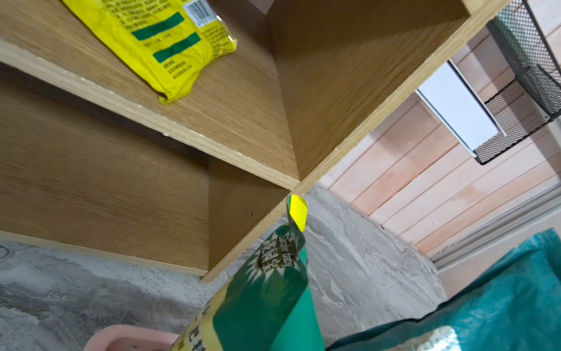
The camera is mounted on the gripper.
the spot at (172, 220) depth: 33 cm
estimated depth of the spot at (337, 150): 22 cm
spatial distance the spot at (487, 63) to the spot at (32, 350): 63 cm
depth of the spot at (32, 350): 22 cm
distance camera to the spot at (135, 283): 29 cm
